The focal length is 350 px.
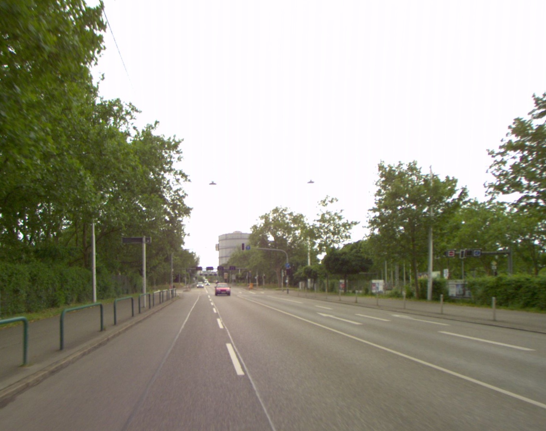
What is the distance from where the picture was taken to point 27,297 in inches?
535

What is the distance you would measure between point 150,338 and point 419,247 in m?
23.1

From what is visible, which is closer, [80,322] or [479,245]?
[80,322]

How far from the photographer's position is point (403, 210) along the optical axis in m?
25.3

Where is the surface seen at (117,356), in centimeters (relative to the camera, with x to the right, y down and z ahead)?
(-358, 318, 726)

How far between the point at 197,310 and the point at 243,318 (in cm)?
521

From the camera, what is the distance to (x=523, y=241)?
4601cm

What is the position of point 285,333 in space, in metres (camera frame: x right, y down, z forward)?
(0.35, 3.73, 11.00)

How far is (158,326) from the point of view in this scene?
1237 centimetres

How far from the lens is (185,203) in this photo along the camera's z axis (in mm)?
30846

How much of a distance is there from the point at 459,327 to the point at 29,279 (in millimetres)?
17373

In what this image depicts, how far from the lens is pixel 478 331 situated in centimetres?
1287

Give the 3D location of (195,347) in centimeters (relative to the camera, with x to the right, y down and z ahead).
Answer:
(-202, 334, 850)

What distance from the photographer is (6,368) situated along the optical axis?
554cm

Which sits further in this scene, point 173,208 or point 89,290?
point 173,208

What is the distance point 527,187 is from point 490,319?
6067 mm

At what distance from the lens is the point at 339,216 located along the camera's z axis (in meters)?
43.5

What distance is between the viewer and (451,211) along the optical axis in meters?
25.2

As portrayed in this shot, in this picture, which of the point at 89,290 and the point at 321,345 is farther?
the point at 89,290

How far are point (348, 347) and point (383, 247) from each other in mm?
21518

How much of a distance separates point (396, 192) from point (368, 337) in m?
15.5

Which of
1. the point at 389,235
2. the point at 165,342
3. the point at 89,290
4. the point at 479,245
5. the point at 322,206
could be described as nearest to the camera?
the point at 165,342

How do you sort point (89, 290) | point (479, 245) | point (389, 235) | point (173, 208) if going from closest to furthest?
point (89, 290) → point (389, 235) → point (173, 208) → point (479, 245)
